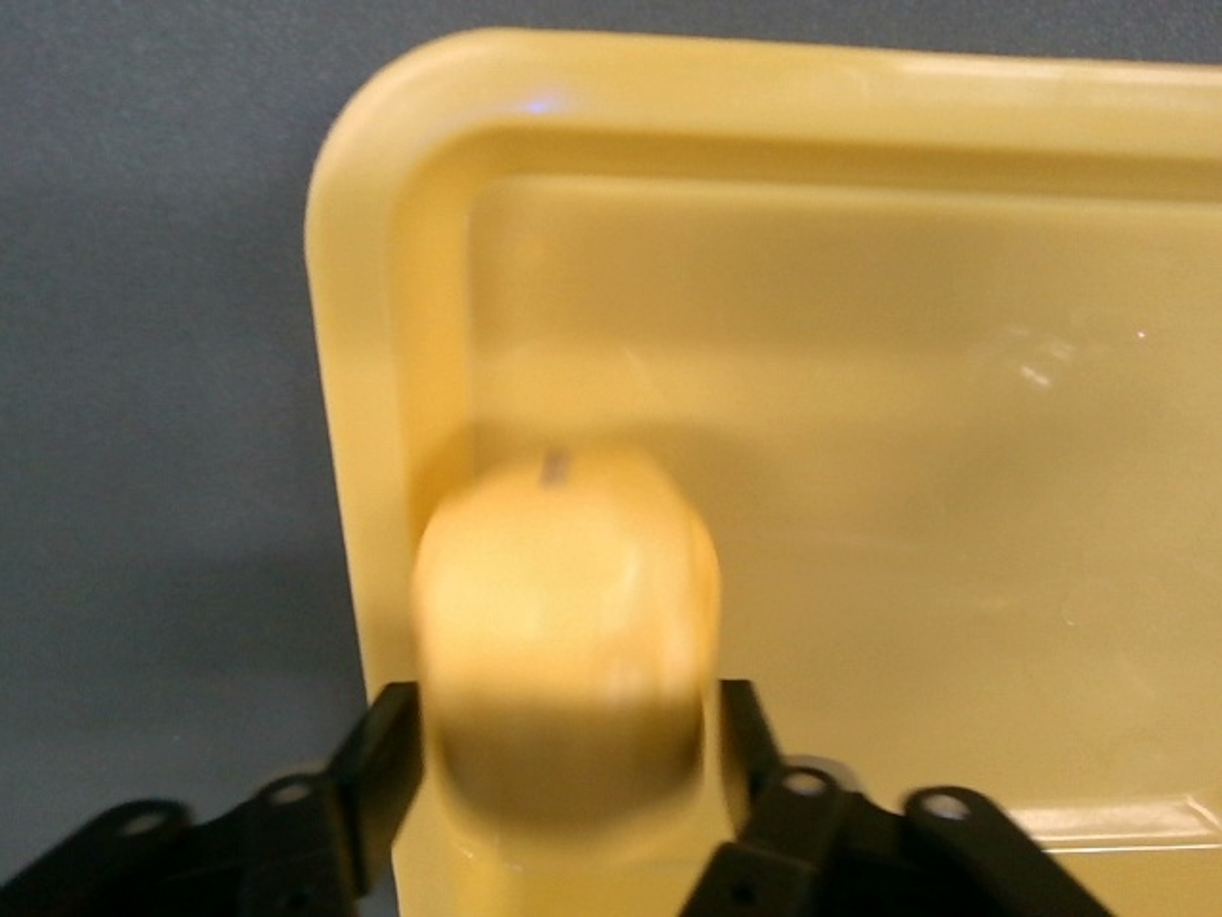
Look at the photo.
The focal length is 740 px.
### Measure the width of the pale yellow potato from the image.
Around 5 centimetres

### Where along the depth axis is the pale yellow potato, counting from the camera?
Around 13 centimetres

